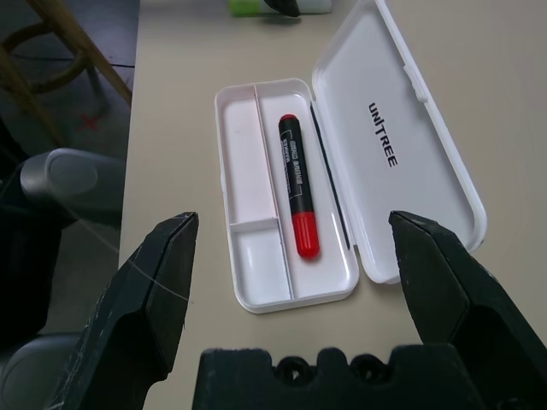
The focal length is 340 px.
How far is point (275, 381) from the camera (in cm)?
5.8
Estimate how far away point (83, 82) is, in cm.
138.3
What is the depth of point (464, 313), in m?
0.08
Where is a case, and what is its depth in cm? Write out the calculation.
Location: (382, 155)
Opposite edges: (225, 213), (439, 114)
Size in the image = √((439 - 225)² + (213 - 114)²) = 236 px
Physical size ≈ 15.7 cm
Distance = focal length · physical size / size in the image = 340 · 15.7 / 236 = 22.6 cm
